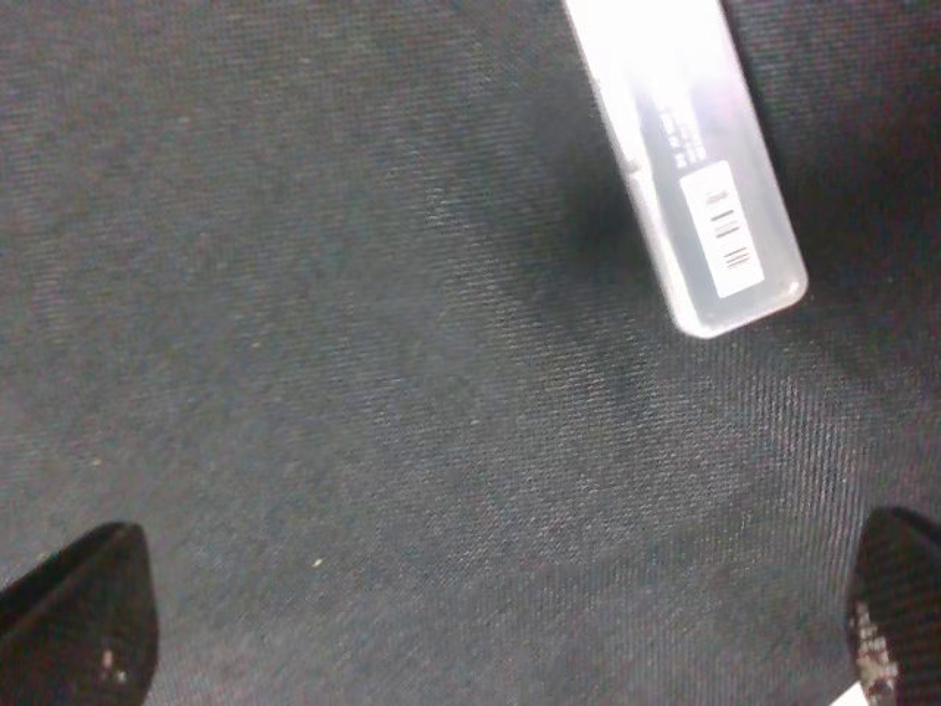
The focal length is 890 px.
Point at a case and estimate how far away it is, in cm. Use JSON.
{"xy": [685, 163], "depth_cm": 23.4}
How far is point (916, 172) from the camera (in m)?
0.248
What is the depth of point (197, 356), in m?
0.247
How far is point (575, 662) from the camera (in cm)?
27.8
